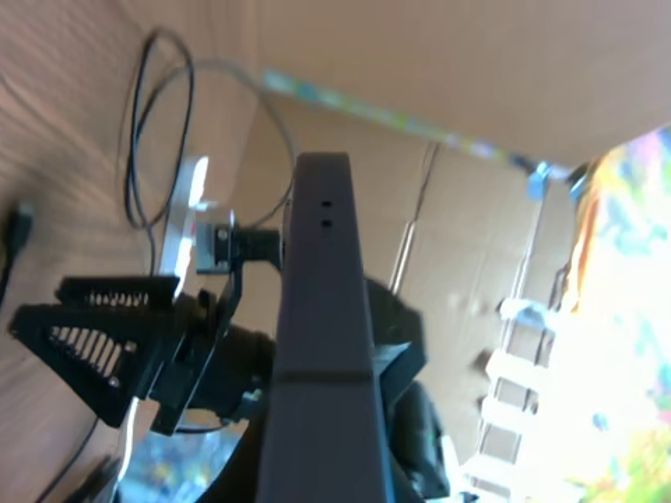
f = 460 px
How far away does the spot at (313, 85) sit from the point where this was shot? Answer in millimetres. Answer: 1066 millimetres
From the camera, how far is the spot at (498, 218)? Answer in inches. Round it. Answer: 45 inches
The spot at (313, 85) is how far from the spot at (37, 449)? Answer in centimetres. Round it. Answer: 91 centimetres
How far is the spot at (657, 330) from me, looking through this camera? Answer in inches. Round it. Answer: 47 inches
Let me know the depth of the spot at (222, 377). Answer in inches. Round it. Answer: 11 inches
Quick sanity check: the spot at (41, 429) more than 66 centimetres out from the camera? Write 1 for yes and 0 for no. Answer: 0
